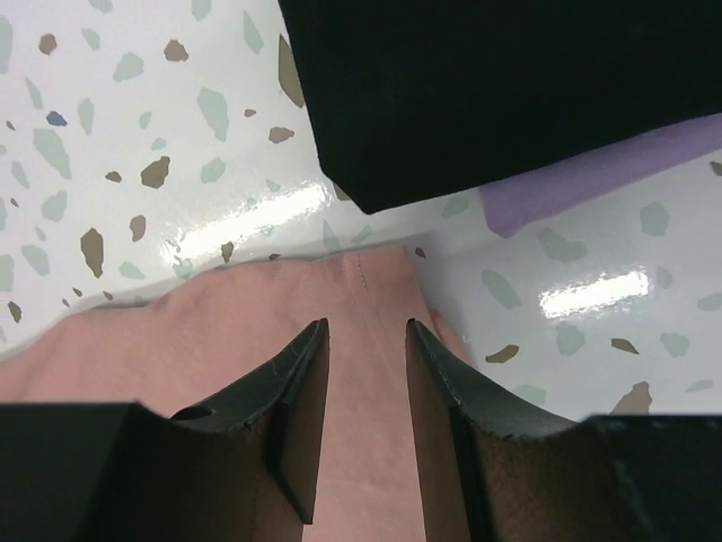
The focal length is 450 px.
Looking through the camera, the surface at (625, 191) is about 15.5cm away.
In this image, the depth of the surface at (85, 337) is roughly 22.3cm.
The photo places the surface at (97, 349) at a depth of 22.5cm.
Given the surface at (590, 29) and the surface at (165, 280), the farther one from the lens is the surface at (165, 280).
